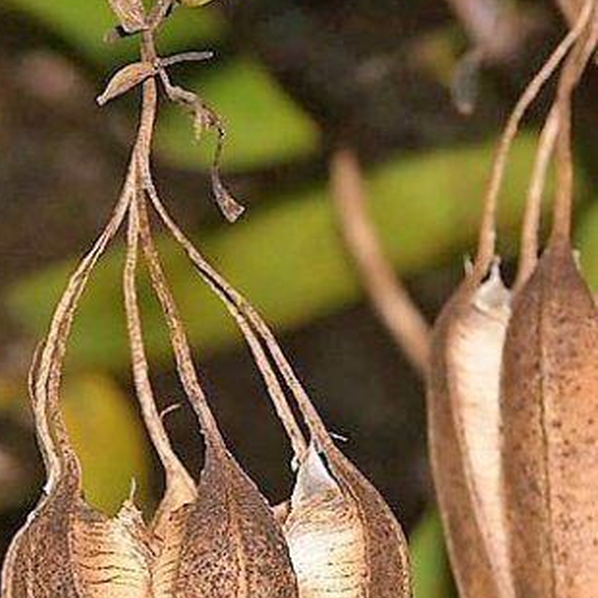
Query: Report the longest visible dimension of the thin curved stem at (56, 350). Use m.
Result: My estimate is 0.026 metres.
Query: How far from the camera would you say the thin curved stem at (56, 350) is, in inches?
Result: The depth is 11.3 inches.
